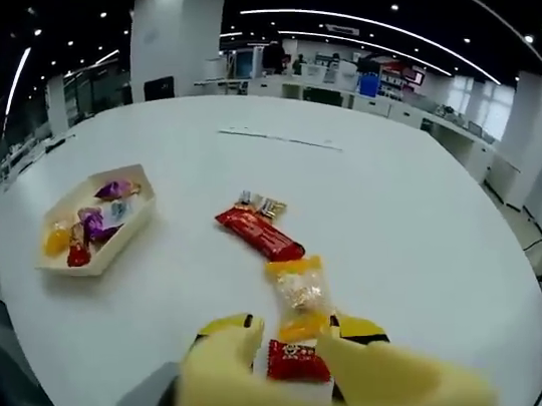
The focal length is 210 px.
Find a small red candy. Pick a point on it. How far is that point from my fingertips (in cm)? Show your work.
Where the fingertips would meet: pixel (309, 307), depth ≈ 12.8 cm
Small red candy: pixel (245, 223), depth ≈ 21.2 cm
Forward = object depth - fingertip depth = 21.2 - 12.8 = 8.4 cm
Right of the fingertips ≈ -5.9 cm
Down from the fingertips ≈ -5.4 cm
Total distance = √(forward² + right² + down²) = √(8.4² + (-5.9)² + (-5.4)²) = 11.6 cm
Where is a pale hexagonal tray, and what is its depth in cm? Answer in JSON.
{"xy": [136, 220], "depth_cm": 17.7}
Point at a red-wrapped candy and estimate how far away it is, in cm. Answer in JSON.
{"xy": [291, 361], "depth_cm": 12.0}
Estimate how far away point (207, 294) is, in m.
0.160
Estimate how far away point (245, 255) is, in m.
0.197
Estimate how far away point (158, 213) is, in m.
0.227
